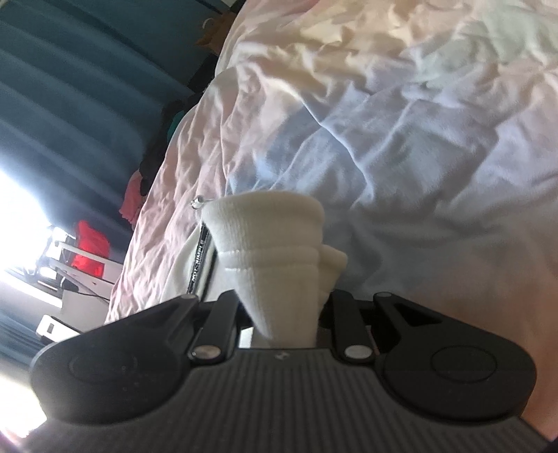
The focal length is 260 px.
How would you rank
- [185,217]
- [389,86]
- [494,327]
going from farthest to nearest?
[185,217]
[389,86]
[494,327]

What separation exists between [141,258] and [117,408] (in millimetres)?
505

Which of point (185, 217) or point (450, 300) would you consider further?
point (185, 217)

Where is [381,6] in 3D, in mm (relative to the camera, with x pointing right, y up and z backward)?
(121, 266, -226)

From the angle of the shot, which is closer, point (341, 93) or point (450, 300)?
point (450, 300)

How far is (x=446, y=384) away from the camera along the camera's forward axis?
40mm

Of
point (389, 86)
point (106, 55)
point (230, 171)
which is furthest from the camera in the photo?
point (106, 55)

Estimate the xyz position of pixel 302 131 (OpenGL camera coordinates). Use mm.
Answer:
(18, 90, -255)

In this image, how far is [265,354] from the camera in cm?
5.8

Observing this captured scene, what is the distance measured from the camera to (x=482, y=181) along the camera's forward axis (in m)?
0.115

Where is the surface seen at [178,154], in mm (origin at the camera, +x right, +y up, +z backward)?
(-216, 132, -486)

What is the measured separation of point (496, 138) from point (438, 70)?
0.088 meters

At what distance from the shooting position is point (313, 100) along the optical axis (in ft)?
0.848

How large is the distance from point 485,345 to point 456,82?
7.24 inches

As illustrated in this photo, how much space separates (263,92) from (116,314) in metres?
0.554

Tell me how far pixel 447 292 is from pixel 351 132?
14.7 centimetres

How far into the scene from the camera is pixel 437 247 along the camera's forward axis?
0.406ft

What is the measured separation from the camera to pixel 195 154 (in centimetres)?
45.4

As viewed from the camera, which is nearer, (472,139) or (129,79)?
(472,139)

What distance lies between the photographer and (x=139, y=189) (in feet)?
4.190

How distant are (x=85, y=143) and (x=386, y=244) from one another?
1.713 m

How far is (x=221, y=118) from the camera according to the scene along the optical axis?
1.362ft

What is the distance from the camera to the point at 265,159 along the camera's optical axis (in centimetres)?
28.5
